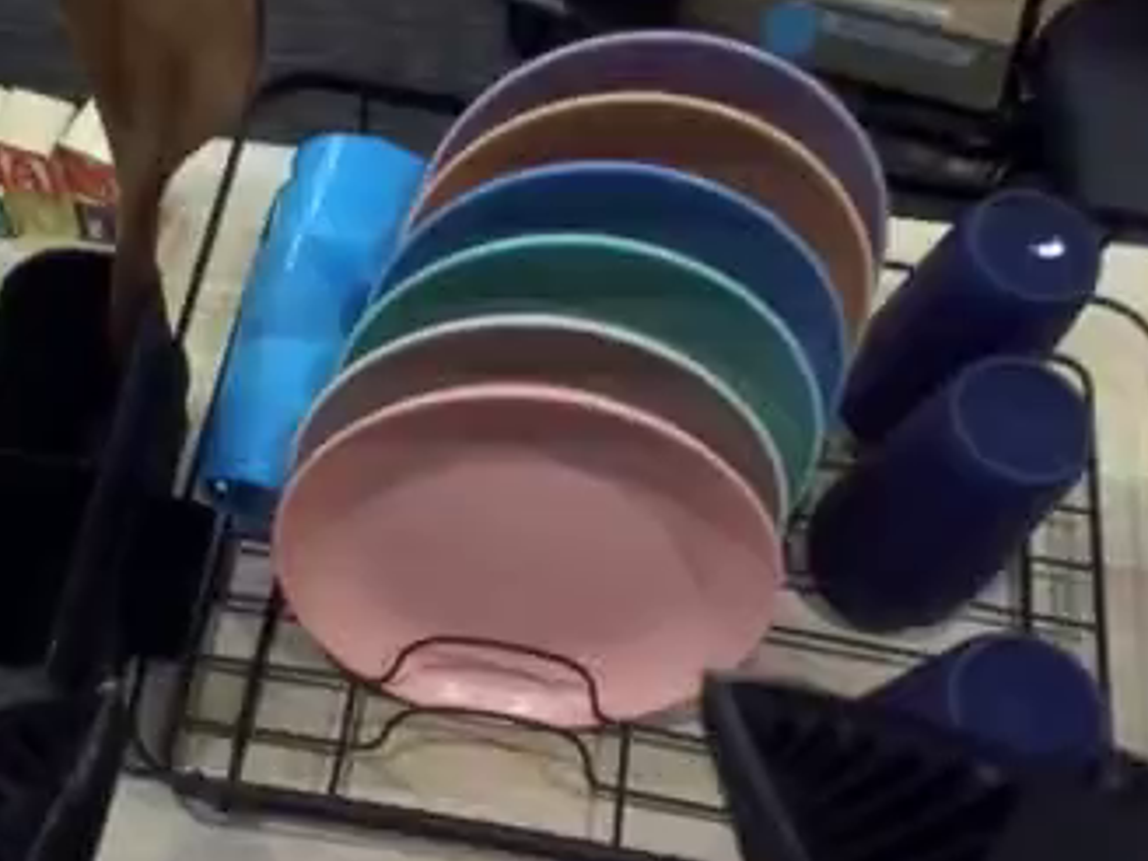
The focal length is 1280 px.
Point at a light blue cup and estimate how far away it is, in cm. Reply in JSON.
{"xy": [299, 299], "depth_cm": 48.9}
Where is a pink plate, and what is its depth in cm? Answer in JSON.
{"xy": [530, 540], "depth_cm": 45.2}
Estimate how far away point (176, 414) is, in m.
0.493
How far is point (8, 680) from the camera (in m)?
0.395
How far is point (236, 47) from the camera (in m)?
0.371
